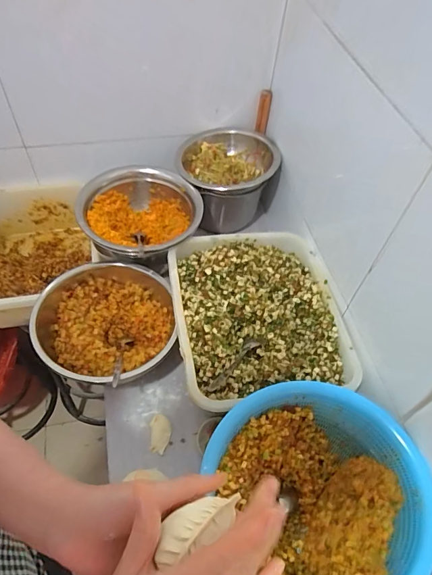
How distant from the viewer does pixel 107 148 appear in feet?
3.360

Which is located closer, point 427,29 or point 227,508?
point 227,508

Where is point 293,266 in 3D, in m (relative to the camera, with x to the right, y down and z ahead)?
(0.160, -0.036, 0.809)

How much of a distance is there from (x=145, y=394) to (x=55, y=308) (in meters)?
0.259

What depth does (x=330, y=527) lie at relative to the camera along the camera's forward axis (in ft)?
1.588

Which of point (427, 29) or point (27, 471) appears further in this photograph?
point (427, 29)

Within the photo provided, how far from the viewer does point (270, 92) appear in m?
0.973

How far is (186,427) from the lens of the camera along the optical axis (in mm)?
678

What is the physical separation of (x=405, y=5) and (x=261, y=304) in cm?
81.2

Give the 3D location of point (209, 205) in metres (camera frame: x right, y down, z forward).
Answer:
(-0.015, -0.186, 0.942)

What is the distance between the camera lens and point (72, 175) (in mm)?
1046

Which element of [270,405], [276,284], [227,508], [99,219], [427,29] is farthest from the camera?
[427,29]

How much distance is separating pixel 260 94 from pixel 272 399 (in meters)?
0.739

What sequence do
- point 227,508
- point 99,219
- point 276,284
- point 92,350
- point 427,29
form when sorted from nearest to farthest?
1. point 227,508
2. point 92,350
3. point 276,284
4. point 99,219
5. point 427,29

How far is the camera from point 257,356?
0.713m

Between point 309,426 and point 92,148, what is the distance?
0.843 m

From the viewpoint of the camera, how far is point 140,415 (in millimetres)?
692

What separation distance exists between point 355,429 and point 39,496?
0.489 meters

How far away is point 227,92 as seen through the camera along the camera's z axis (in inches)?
38.58

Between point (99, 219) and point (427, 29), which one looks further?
point (427, 29)

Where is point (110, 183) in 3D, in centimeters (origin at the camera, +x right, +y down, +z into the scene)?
(-23.5, -22.3, 88.5)

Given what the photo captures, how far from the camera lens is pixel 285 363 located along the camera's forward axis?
67.7 cm

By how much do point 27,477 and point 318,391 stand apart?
438 millimetres
